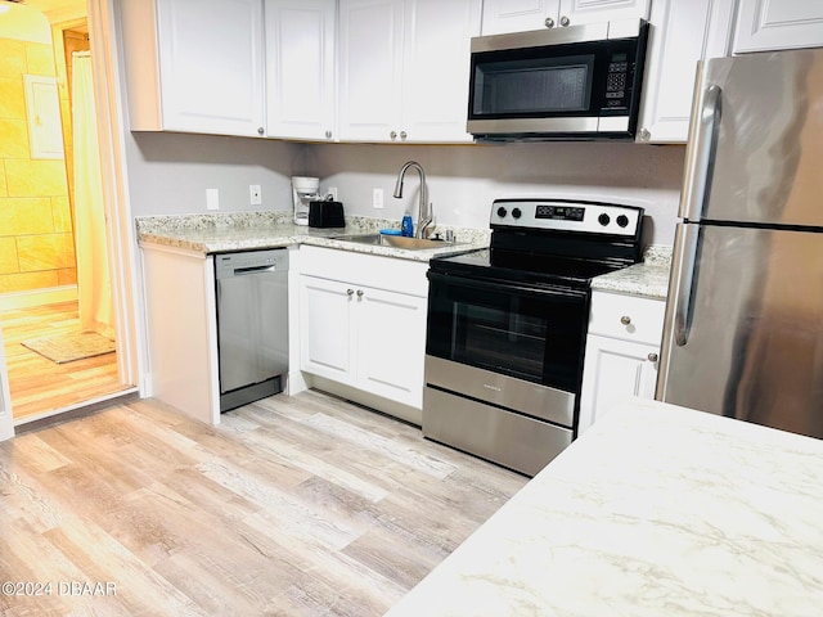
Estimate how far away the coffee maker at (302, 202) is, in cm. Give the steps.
Edges: (305, 176), (305, 225)
Physical size ~ 30.9 cm
Apparent size = 225 - 176 = 49 px
Focal length ~ 580 px
Distance = focal length * physical size / apparent size = 580 * 30.9 / 49 = 365.8 cm
